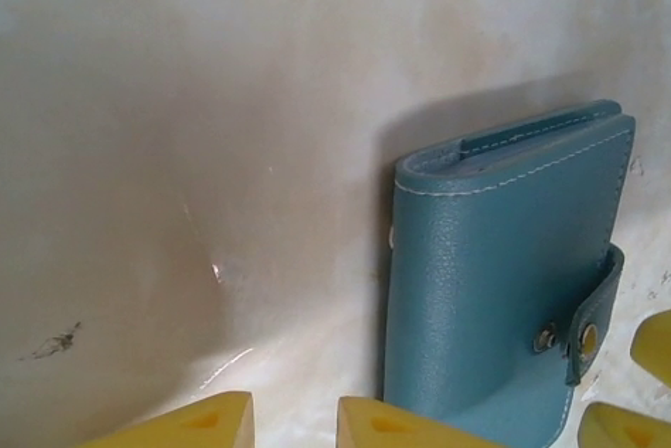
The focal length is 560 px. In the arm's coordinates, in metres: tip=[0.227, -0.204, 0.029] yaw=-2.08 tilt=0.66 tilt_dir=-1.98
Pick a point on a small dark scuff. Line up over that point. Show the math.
Small dark scuff: at (64, 340)
Spot straight below the gripper: (243, 371)
Gap right in the picture: about -0.030 m
Gap up in the picture: about 0.019 m
Picture right, in the arm's axes = (cos(yaw), sin(yaw)) = (cos(-2.08), sin(-2.08)) = (-0.487, -0.873)
Picture up, in the arm's axes = (-sin(yaw), cos(yaw)) = (0.873, -0.487)
Move = gap right * picture right + gap up * picture up = -0.030 * (-0.487, -0.873) + 0.019 * (0.873, -0.487) = (0.031, 0.017) m
Target = tip + move = (0.227, -0.204) + (0.031, 0.017) = (0.258, -0.187) m
Length of the move = sqrt(0.031^2 + 0.017^2) = 0.035 m
Lined up to begin with (within 0.02 m)? 0.035 >= 0.02, so no
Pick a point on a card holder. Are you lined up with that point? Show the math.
Card holder: at (507, 265)
Spot straight below the gripper: (243, 371)
Gap right in the picture: about 0.054 m
Gap up in the picture: about 0.014 m
Picture right, in the arm's axes = (cos(yaw), sin(yaw)) = (cos(-2.08), sin(-2.08)) = (-0.487, -0.873)
Picture up, in the arm's axes = (-sin(yaw), cos(yaw)) = (0.873, -0.487)
Move = gap right * picture right + gap up * picture up = 0.054 * (-0.487, -0.873) + 0.014 * (0.873, -0.487) = (-0.014, -0.054) m
Target = tip + move = (0.227, -0.204) + (-0.014, -0.054) = (0.213, -0.258) m
Length of the move = sqrt((-0.014)^2 + (-0.054)^2) = 0.056 m
Lined up (within 0.02 m)? 0.056 >= 0.02, so no
